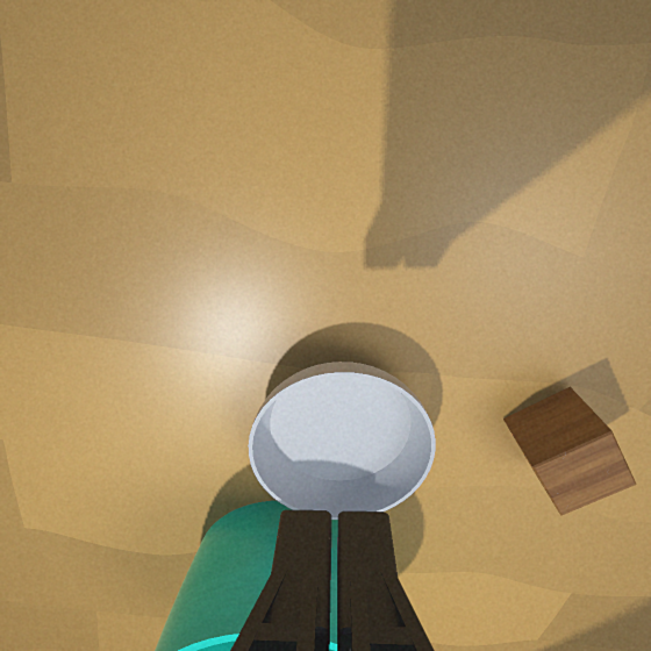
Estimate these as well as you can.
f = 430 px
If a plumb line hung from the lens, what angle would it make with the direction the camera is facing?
approx. 25°
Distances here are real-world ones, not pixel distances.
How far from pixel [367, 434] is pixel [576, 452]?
approx. 6 cm
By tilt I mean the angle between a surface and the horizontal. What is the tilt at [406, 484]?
approx. 82°
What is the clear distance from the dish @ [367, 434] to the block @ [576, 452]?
approx. 3 cm
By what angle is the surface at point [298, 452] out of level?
approx. 0°
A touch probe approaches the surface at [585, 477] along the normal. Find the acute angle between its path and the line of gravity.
approx. 0°
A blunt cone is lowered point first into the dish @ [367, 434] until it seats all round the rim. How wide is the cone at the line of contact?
approx. 6 cm
